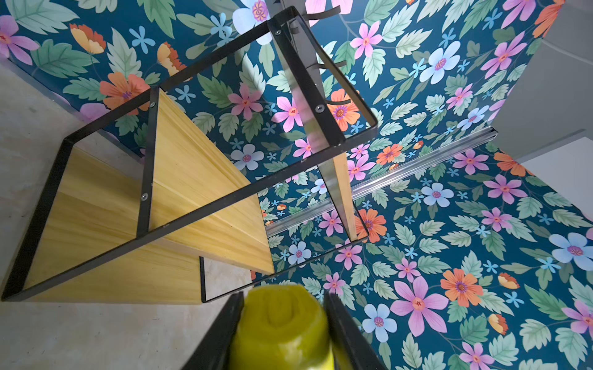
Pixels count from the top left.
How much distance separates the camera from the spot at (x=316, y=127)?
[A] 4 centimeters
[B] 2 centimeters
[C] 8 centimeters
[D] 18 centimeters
[D]
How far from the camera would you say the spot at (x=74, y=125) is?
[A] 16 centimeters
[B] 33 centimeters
[B]
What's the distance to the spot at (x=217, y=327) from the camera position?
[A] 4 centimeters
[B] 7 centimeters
[B]
